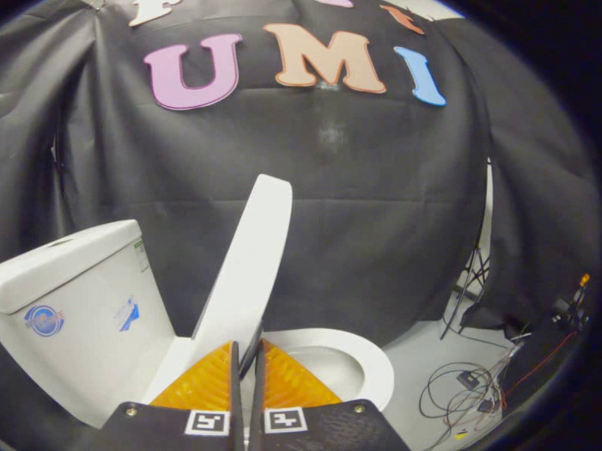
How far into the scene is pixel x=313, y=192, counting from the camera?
That's 68.0 cm.
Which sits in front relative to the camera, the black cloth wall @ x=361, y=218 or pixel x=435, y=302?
The black cloth wall @ x=361, y=218 is nearer the lens.
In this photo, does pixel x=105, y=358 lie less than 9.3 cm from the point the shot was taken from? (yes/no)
no
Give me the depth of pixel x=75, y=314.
Around 18.2 cm.
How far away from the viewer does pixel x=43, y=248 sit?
Around 20.4 cm.
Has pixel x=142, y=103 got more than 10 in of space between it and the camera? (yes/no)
yes
